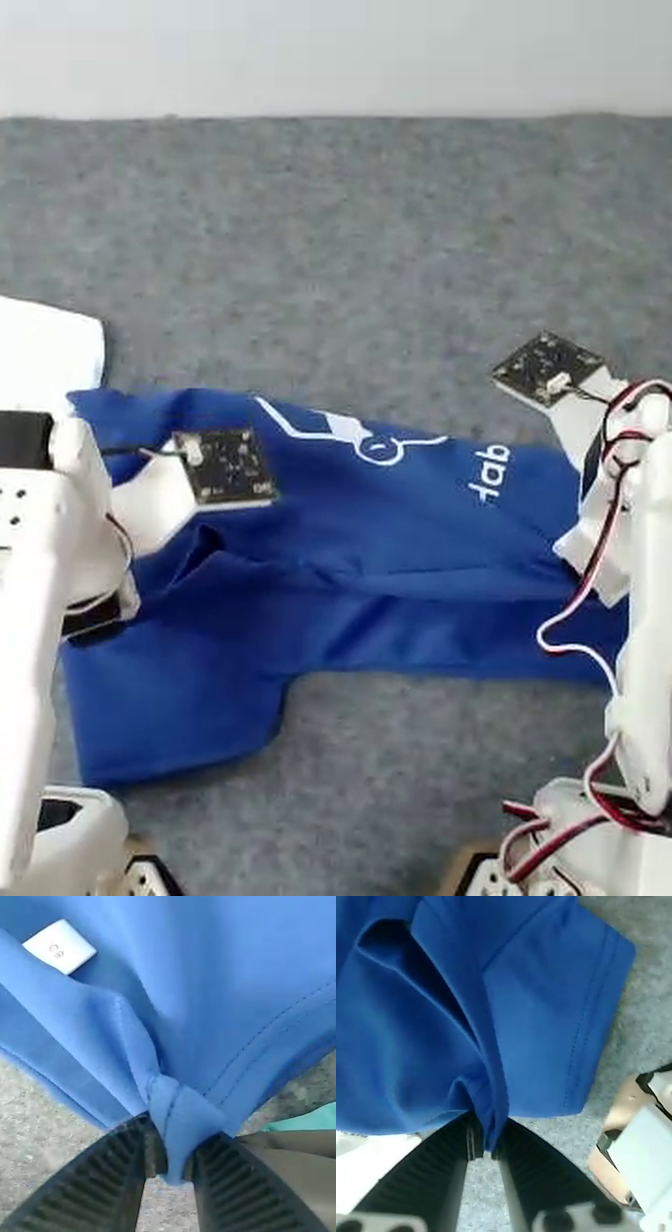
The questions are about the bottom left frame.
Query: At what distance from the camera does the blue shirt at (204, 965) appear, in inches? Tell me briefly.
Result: From where the picture was taken, the blue shirt at (204, 965) is about 5.6 inches away.
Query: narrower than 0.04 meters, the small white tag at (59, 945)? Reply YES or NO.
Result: YES
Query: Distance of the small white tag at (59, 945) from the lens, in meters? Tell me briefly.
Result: In camera coordinates, the small white tag at (59, 945) has a depth of 0.141 meters.
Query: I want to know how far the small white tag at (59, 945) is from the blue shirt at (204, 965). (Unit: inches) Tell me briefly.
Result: From the small white tag at (59, 945) to the blue shirt at (204, 965) it is 1.9 inches.
